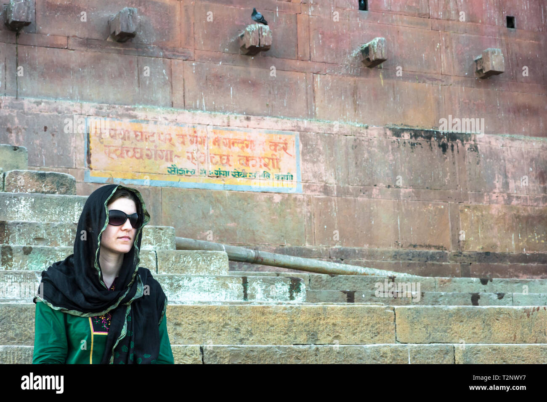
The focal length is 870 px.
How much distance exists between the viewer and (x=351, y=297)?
331 inches

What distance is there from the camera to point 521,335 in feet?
22.0

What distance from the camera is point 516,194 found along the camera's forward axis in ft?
41.5

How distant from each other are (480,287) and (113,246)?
6732 mm

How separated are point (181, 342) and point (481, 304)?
3733mm

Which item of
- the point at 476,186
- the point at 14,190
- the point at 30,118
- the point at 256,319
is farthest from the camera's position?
the point at 476,186

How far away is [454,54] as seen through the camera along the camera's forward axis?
12.9 meters

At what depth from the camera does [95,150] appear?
10695mm

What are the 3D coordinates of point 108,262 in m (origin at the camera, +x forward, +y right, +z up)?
(3.78, -0.72, -0.27)

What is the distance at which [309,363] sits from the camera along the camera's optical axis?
5.72 m

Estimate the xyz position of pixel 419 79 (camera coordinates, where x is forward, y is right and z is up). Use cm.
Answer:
(1256, 211, 176)

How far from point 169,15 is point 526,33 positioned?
18.1ft

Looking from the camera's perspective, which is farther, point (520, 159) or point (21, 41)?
point (520, 159)

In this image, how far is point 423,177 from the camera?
40.0 ft

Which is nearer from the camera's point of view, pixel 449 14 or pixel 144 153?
pixel 144 153

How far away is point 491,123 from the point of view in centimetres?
1274

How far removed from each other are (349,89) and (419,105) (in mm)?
1063

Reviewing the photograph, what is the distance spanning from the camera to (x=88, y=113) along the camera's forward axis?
35.3 feet

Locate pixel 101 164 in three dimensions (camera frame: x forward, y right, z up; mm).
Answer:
(10664, -2114, 449)

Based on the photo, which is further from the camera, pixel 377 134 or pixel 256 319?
pixel 377 134

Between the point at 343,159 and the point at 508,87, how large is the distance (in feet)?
9.83

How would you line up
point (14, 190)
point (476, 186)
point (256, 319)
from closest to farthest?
point (256, 319) → point (14, 190) → point (476, 186)
